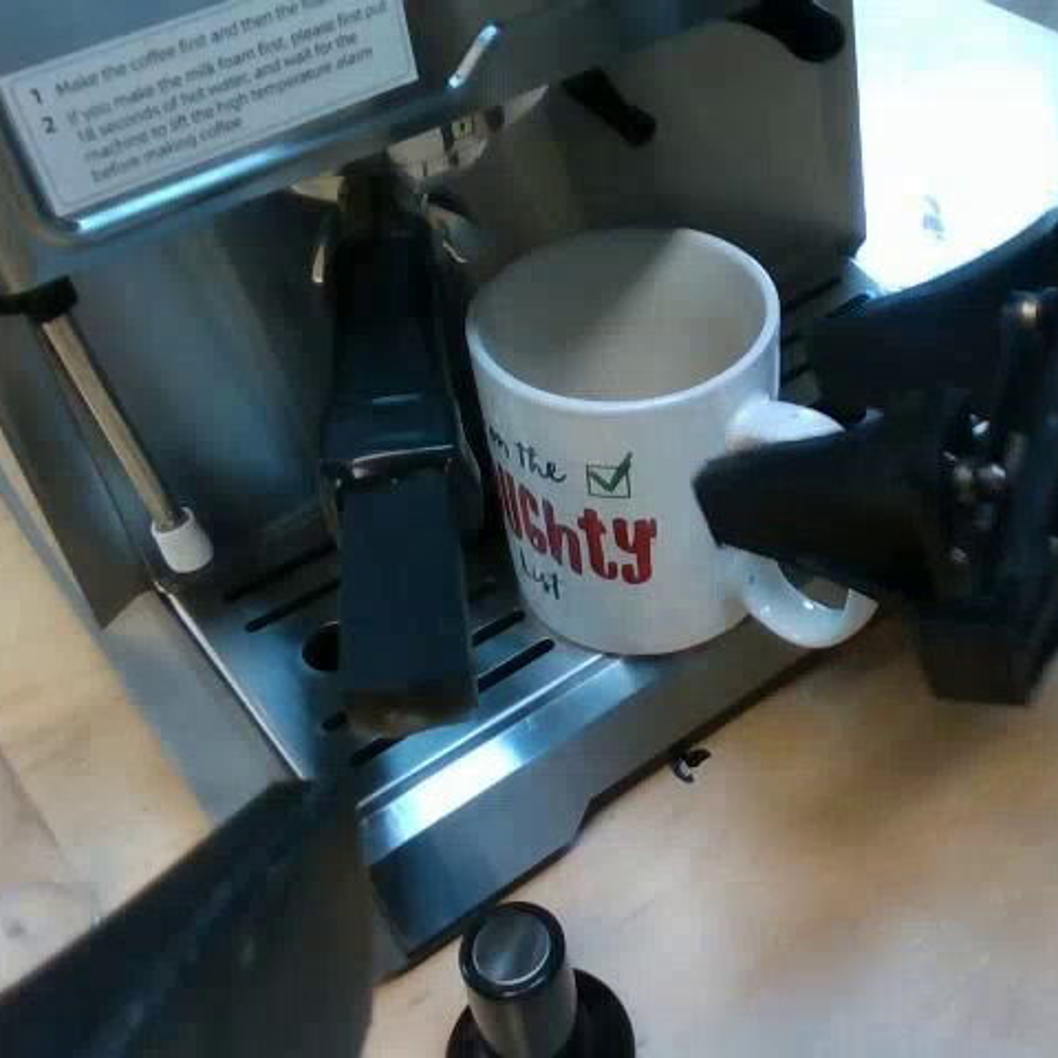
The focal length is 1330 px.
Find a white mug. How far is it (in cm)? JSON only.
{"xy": [624, 408], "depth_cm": 31.4}
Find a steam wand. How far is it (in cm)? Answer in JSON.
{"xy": [117, 441], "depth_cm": 34.5}
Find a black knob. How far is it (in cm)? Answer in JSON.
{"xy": [514, 970], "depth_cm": 30.4}
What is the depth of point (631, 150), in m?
0.430
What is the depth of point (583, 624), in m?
0.379
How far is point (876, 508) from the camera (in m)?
0.264
